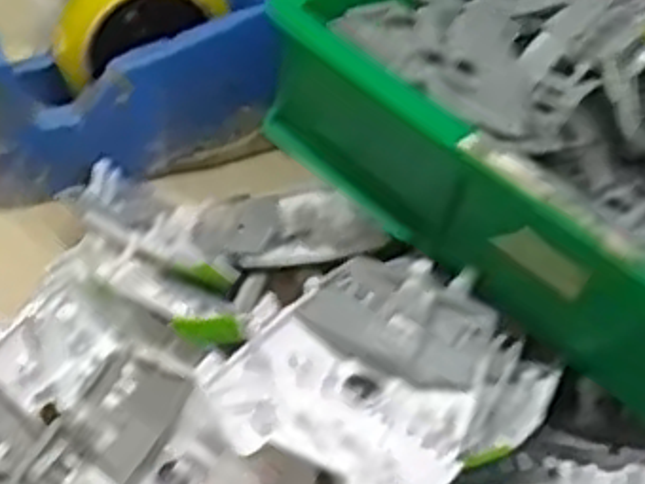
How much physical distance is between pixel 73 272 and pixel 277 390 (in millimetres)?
148

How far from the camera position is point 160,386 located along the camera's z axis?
499 millimetres

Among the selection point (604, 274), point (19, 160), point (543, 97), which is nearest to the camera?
point (604, 274)

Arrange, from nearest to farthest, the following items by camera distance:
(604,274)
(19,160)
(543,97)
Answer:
(604,274), (543,97), (19,160)

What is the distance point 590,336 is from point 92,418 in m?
0.22

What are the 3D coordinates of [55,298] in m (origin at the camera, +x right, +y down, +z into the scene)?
(-0.130, 0.028, 0.549)

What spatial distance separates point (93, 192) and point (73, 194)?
16 millimetres

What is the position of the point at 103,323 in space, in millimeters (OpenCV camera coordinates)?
(-107, 40, 549)

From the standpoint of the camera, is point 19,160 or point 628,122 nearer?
point 628,122

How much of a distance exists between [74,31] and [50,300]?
17.8 cm

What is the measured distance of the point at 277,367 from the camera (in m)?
0.46

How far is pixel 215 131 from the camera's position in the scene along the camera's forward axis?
0.69 meters

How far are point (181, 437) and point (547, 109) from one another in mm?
218

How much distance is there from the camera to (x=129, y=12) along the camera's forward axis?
2.124 ft

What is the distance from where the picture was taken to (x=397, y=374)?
472 mm

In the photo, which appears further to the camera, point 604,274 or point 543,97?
point 543,97

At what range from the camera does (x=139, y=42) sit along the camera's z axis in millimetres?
649

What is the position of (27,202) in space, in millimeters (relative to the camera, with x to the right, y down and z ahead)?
(-170, -23, 649)

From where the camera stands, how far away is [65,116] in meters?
0.64

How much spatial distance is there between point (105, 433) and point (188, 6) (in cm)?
27.7

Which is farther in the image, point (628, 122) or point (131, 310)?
point (131, 310)

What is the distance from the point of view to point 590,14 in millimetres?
543

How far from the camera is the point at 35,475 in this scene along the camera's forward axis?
0.49 meters
